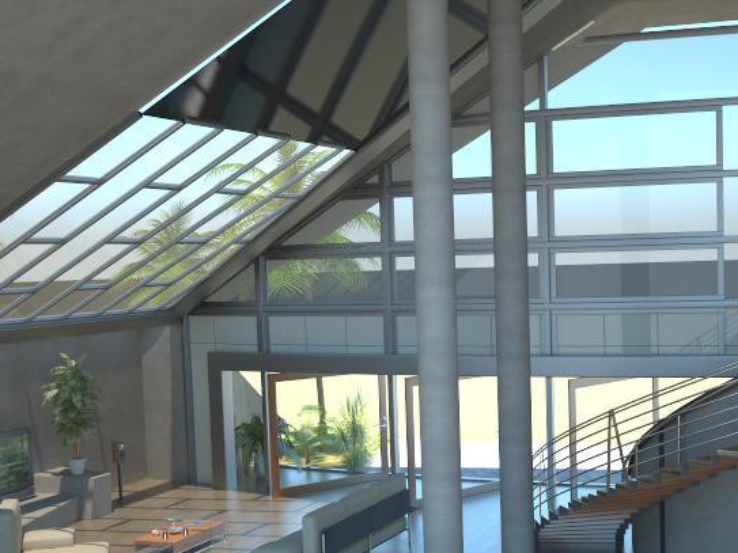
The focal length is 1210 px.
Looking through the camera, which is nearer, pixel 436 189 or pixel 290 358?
pixel 436 189

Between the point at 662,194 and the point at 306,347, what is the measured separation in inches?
242

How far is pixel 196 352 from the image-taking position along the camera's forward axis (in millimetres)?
20586

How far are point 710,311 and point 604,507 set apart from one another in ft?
14.6

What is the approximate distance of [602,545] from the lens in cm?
1499

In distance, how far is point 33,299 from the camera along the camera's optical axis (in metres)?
16.2

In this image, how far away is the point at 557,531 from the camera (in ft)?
47.8

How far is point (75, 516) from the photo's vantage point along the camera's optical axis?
17.9 m

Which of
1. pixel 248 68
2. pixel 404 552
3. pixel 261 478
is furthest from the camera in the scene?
pixel 261 478

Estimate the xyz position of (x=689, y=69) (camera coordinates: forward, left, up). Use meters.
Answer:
(16.38, -4.38, 2.82)

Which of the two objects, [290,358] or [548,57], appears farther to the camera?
[290,358]

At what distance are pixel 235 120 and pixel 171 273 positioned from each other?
496cm

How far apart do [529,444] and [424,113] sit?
4.23 metres

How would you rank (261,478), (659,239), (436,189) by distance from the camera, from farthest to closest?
(261,478) → (659,239) → (436,189)

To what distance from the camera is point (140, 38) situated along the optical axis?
1099 centimetres

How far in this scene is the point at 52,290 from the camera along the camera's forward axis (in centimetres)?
1617

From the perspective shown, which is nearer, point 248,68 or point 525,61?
point 248,68

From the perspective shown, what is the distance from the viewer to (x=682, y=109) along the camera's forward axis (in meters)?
16.4

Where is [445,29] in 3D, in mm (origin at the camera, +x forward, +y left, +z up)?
(11168, -704, 2252)

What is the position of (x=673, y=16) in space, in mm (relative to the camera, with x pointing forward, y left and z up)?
(17572, -4444, 3785)

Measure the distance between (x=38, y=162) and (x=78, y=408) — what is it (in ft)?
22.5

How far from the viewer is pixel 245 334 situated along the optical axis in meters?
19.9

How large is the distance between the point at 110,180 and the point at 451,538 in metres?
5.57
